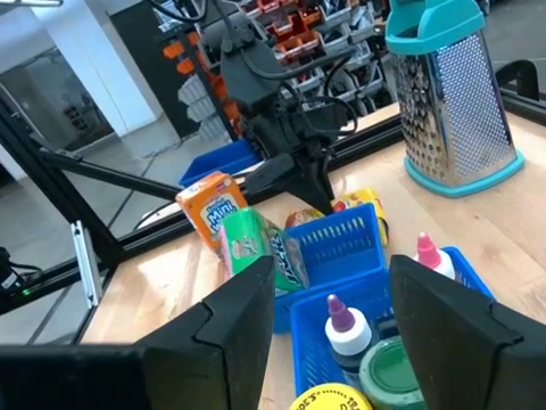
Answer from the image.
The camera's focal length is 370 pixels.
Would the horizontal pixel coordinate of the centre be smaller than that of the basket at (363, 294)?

yes

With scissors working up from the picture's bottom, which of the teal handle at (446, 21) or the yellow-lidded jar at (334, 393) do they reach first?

the yellow-lidded jar

